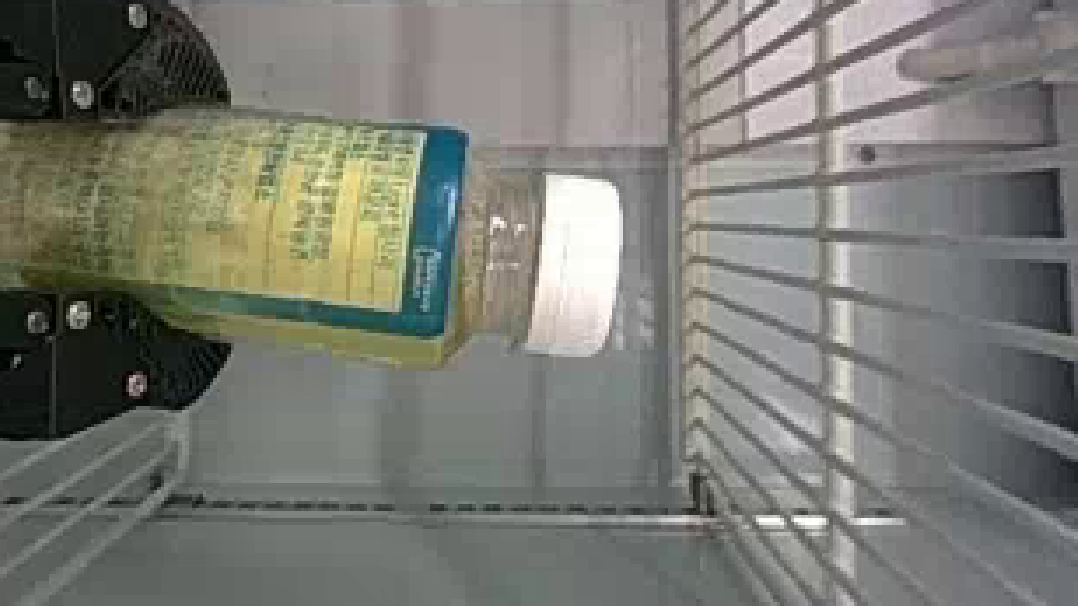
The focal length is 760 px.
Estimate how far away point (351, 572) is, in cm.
32.8
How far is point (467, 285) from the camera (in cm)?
15.4
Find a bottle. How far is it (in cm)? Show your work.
Location: (316, 232)
Edges: (217, 336), (236, 113)
Size in the image = √((236 − 217)² + (336 − 113)²) = 224 px
Real size ≈ 4.6 cm
Depth = focal length × real size / size in the image = 760 × 4.6 / 224 = 15.6 cm
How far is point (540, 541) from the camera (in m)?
0.358
